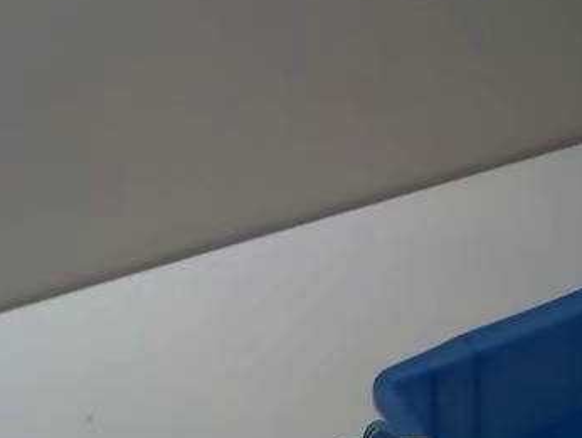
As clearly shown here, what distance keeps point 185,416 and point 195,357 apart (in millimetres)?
47

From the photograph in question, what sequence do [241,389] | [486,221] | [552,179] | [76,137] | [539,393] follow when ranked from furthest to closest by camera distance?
[552,179], [486,221], [76,137], [241,389], [539,393]

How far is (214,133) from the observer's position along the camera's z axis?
0.477 m

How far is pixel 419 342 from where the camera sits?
395 mm

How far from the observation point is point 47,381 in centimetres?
40.2

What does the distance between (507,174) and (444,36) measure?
13.4 cm

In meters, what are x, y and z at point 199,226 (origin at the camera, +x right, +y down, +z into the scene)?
(-0.068, 0.006, 0.504)

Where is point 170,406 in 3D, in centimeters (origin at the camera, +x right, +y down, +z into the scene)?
(-6.6, 10.4, 37.2)

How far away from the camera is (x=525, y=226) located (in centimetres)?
49.0

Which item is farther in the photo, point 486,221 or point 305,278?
point 486,221

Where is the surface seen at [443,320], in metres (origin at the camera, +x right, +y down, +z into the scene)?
(0.096, 0.064, 0.409)

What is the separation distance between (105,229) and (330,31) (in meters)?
0.212

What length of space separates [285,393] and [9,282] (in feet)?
0.723

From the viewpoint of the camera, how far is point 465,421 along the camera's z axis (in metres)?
0.291

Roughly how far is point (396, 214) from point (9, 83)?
28.7cm

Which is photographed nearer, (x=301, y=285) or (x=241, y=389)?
(x=241, y=389)

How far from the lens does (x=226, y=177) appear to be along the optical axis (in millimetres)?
494

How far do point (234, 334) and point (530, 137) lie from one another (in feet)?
1.084

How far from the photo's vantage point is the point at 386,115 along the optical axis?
51.9 centimetres

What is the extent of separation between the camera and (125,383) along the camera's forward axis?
393 millimetres

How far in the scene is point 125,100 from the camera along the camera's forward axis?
44.5cm

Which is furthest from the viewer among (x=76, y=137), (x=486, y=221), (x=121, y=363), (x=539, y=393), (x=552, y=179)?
(x=552, y=179)
